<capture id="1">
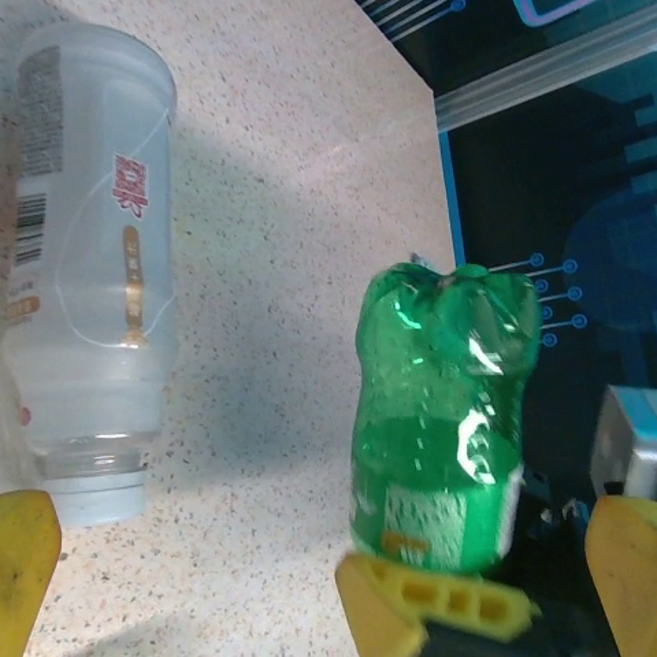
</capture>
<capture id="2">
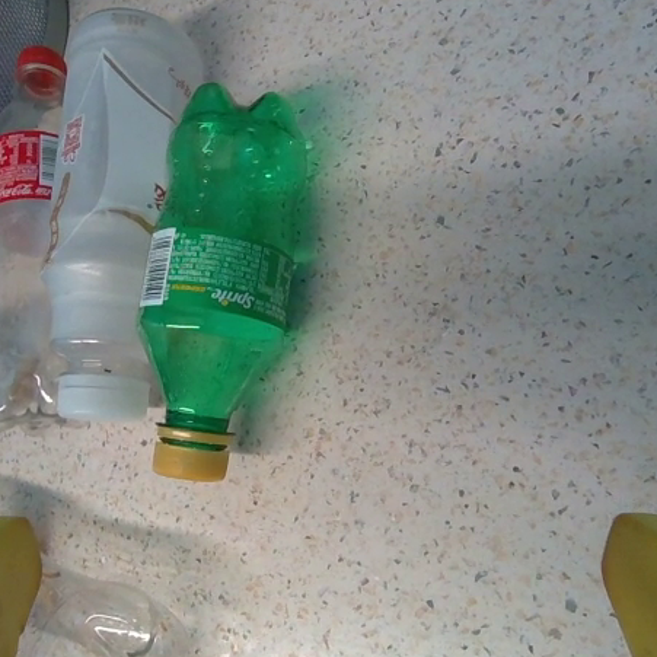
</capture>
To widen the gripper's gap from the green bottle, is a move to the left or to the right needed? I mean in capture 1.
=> left
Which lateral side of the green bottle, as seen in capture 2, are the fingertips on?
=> right
